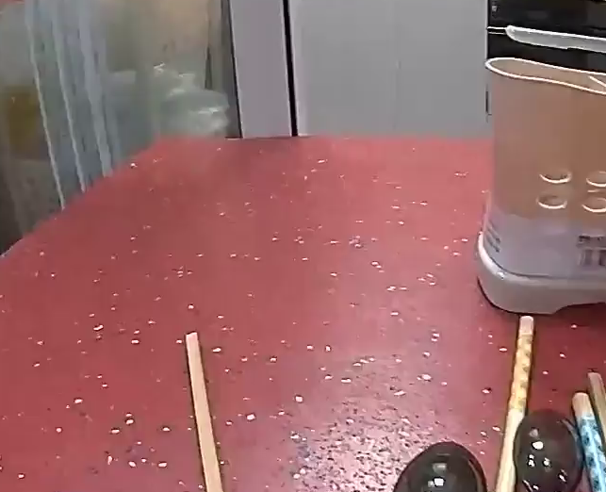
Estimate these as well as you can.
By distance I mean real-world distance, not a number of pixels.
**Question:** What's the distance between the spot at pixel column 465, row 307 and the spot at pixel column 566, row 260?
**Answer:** Approximately 0.064 meters.

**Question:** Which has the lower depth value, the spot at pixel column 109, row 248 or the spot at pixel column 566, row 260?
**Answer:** The spot at pixel column 566, row 260.

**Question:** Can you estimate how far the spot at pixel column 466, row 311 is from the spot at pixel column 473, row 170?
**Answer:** Approximately 0.254 meters.

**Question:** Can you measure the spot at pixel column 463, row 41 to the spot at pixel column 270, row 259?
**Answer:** Approximately 1.737 meters.

